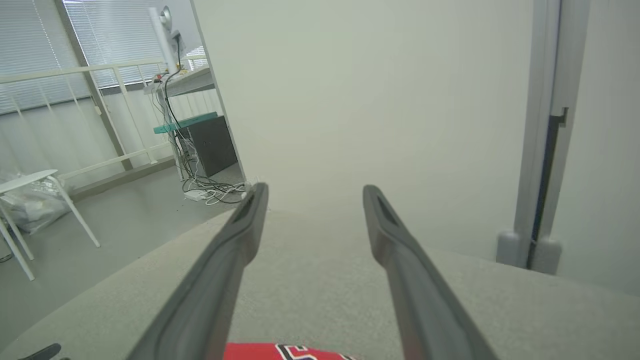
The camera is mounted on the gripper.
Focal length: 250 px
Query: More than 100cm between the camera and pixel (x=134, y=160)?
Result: Yes
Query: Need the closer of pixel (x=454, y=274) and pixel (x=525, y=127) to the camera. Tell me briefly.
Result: Pixel (x=454, y=274) is nearer.
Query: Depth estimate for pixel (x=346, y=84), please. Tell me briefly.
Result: That's 61.8cm.
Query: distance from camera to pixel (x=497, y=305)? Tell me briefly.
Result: Approximately 24.4cm.
